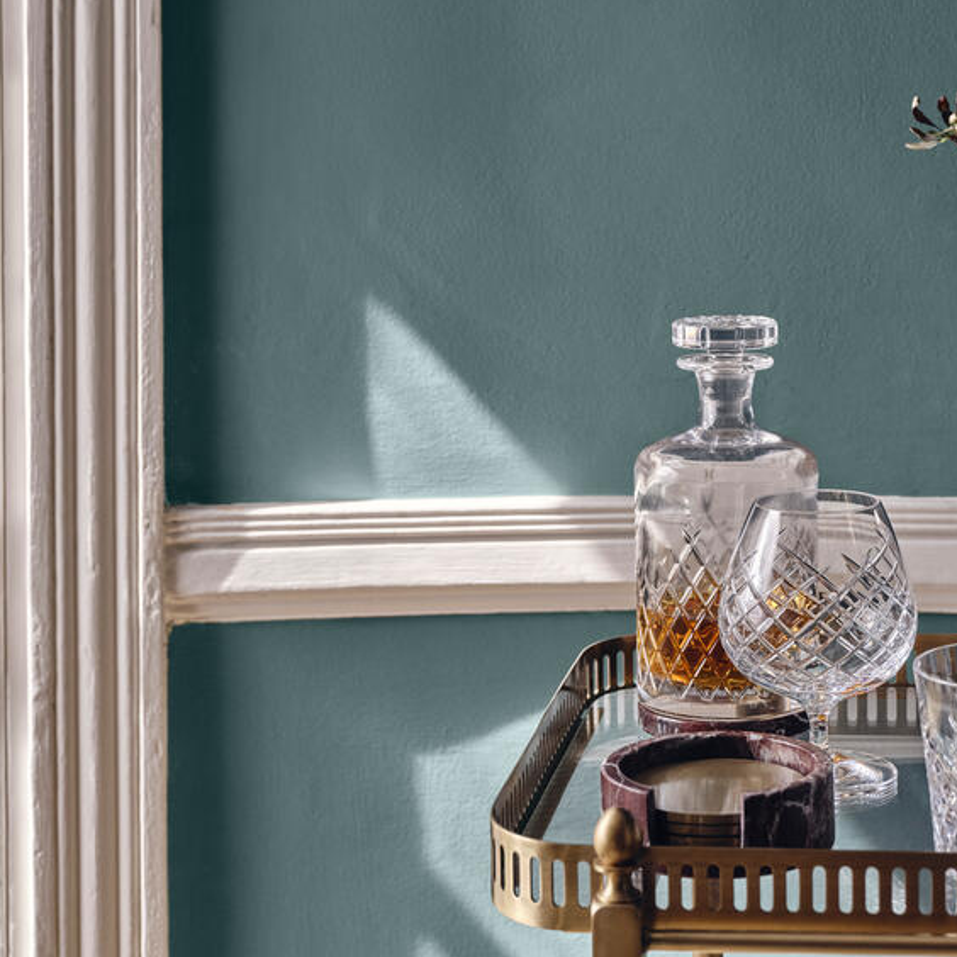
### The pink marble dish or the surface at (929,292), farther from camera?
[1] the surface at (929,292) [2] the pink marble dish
1

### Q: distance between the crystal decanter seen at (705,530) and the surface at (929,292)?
1 foot

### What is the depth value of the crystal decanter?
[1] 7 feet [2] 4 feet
2

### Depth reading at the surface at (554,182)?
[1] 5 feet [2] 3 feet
1

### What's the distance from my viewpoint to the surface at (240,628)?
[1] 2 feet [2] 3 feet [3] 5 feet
3

